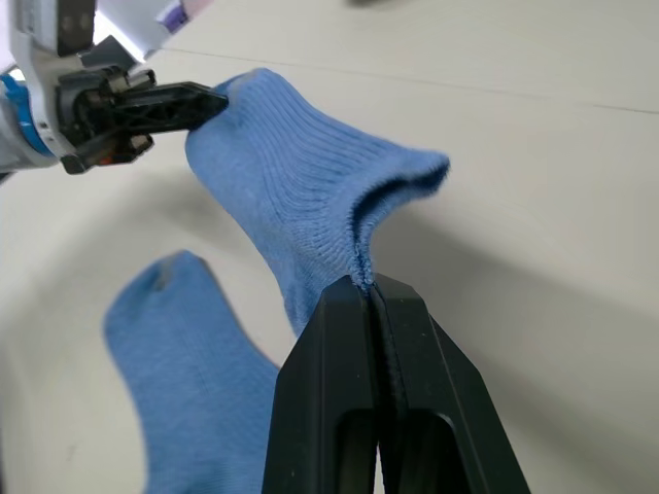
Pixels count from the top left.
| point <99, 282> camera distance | 31.9 cm |
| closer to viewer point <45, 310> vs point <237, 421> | Point <237, 421> |
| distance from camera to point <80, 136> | 25.1 cm |
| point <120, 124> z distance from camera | 26.3 cm |
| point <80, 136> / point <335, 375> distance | 26.1 cm |
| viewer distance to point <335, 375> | 6.2 cm |
